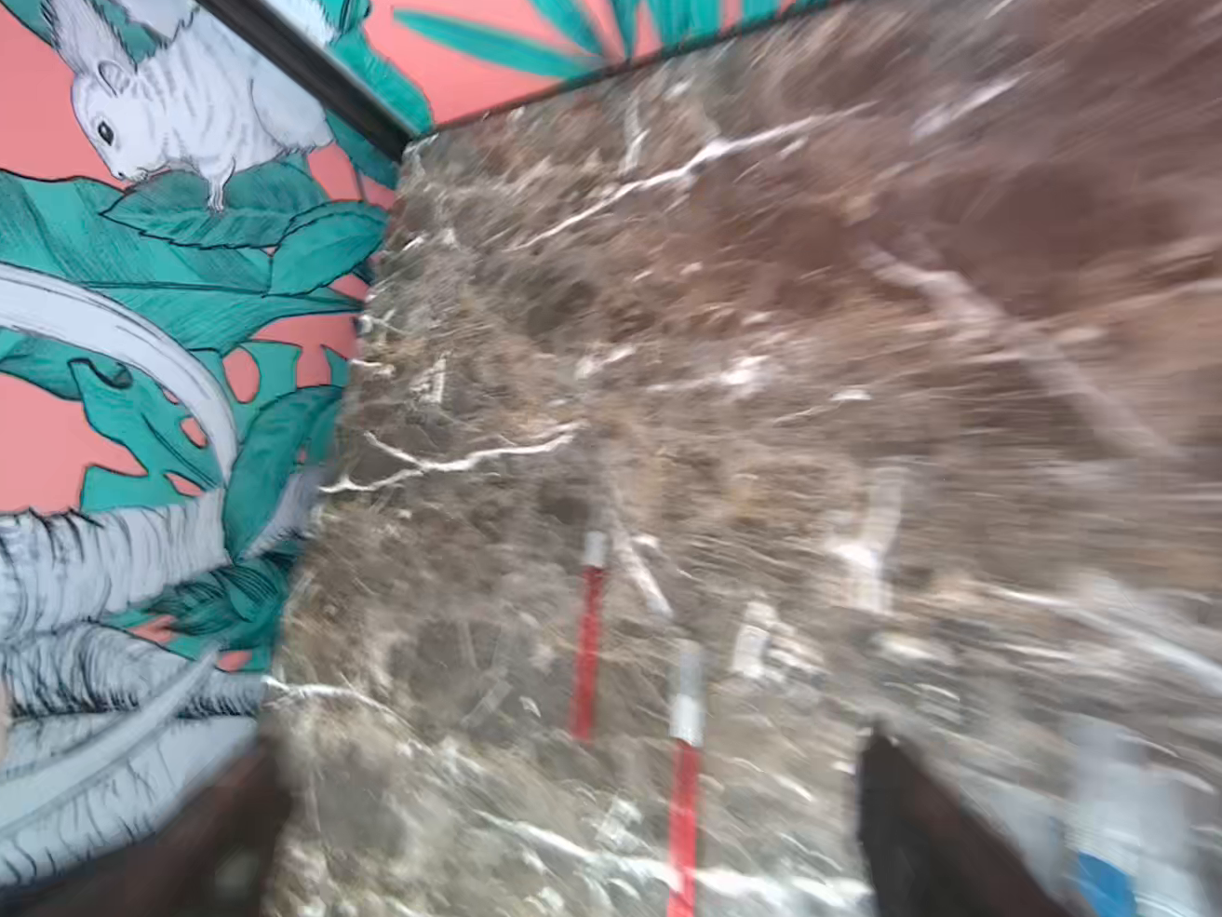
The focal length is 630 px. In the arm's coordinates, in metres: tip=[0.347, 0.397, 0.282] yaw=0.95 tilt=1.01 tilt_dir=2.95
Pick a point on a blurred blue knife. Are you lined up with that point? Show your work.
Blurred blue knife: pixel (1105, 887)
Spot straight below the gripper: (877, 725)
Gap right in the image: about 0.072 m
Gap up in the image: about -0.052 m
Image right, in the arm's axes = (cos(yaw), sin(yaw)) = (cos(0.95), sin(0.95)) = (0.582, 0.813)
Image up, in the arm's axes = (-sin(yaw), cos(yaw)) = (-0.813, 0.582)
Move = gap right * image right + gap up * image up = 0.072 * (0.582, 0.813) + (-0.052) * (-0.813, 0.582) = (0.084, 0.028) m
Goal = tip + move = (0.347, 0.397) + (0.084, 0.028) = (0.431, 0.425) m
Distance to move = sqrt(0.084^2 + 0.028^2) = 0.089 m
Lined up (within 0.02 m)? 0.089 >= 0.02, so no
